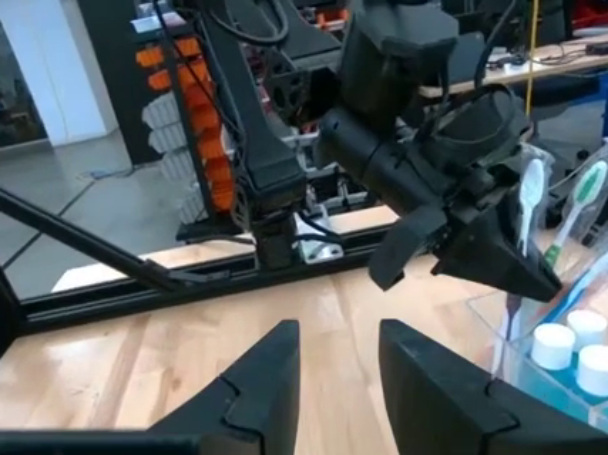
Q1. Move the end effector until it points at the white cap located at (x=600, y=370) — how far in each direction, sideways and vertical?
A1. 16cm right and 9cm down.

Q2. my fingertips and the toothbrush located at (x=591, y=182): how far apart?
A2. ~29cm.

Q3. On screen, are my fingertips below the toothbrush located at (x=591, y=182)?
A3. Yes.

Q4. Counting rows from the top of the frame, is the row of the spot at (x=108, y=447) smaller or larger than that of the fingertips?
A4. Larger.

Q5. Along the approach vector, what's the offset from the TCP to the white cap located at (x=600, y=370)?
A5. ~12cm.

